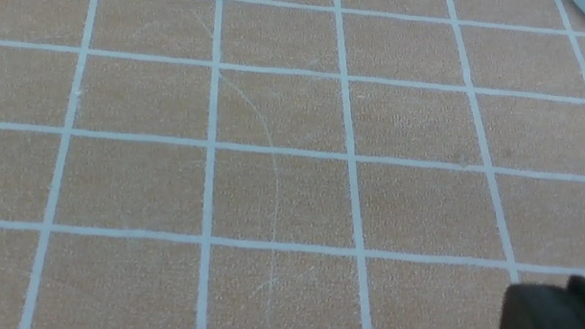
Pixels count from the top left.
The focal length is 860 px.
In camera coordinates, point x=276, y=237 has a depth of 0.26 m.
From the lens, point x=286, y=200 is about 0.27 m away.
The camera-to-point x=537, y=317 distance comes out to 0.11 m.
